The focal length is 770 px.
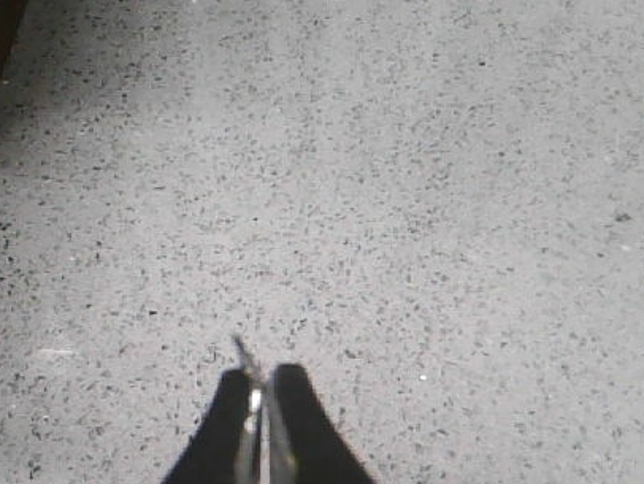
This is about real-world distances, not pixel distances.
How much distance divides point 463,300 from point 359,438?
0.065 meters

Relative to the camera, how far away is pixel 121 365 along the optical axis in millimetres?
269

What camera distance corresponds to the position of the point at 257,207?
0.999ft

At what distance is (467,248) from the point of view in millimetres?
300

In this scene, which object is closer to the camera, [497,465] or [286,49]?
[497,465]

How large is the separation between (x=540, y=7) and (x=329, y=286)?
0.177 m

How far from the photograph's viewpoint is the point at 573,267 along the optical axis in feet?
0.979

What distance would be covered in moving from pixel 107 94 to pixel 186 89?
34 mm

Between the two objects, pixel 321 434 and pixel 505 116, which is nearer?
pixel 321 434

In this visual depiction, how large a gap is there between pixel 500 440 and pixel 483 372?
0.023 metres

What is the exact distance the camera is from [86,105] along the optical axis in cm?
32.4

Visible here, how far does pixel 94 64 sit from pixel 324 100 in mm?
103

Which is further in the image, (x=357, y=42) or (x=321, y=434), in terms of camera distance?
(x=357, y=42)

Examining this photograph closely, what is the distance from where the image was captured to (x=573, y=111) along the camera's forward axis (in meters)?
0.336

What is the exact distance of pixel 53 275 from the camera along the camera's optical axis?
0.284m

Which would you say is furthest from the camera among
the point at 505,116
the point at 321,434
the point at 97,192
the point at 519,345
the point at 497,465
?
the point at 505,116

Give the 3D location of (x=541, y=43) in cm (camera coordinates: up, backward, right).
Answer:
(8.9, -35.5, 9.8)

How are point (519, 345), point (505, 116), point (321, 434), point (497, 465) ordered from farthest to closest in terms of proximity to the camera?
point (505, 116) > point (519, 345) > point (497, 465) > point (321, 434)

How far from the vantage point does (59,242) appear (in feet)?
0.955

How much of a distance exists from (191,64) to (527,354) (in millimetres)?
185

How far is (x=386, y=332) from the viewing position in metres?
0.281

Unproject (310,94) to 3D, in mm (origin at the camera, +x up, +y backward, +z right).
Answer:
(64, -334, -5)

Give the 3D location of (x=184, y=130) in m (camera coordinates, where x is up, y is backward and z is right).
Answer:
(0.047, -0.321, -0.057)
